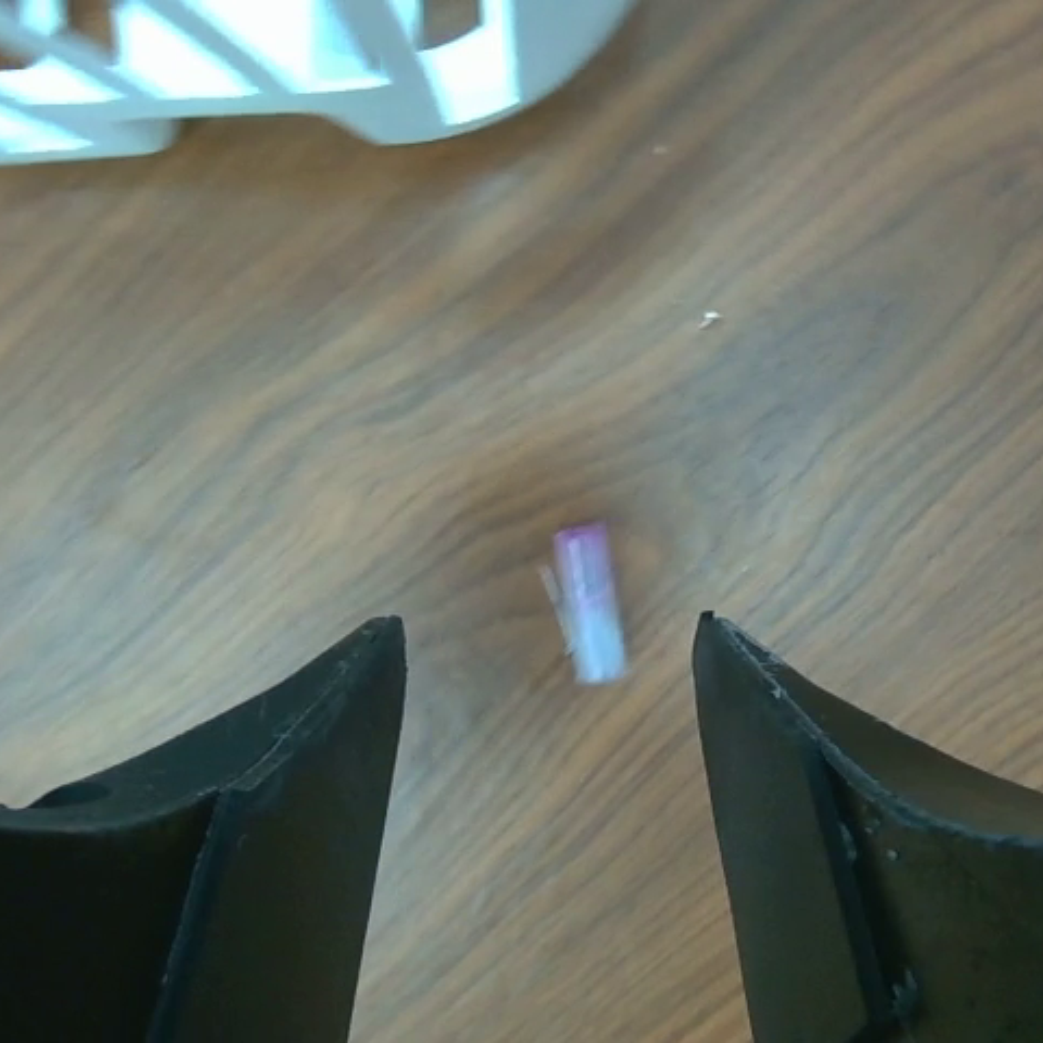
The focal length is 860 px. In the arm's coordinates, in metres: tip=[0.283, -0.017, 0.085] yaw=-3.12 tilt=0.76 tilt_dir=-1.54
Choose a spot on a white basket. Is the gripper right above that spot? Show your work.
White basket: at (350, 64)
Where the gripper would land: (549, 572)
Offset right in the picture ≈ -0.032 m
Offset up in the picture ≈ 0.096 m
Picture right, in the arm's axes = (cos(yaw), sin(yaw)) = (cos(-3.12), sin(-3.12)) = (-1.000, -0.022)
Picture up, in the arm's axes = (-sin(yaw), cos(yaw)) = (0.022, -1.000)
Move = offset right × picture right + offset up × picture up = -0.032 × (-1.000, -0.022) + 0.096 × (0.022, -1.000) = (0.034, -0.095) m
Target = tip + move = (0.283, -0.017) + (0.034, -0.095) = (0.317, -0.112) m
Length of the move = √(0.034² + (-0.095)²) = 0.101 m
Lined up (within 0.02 m)? 0.101 ≥ 0.02, so no
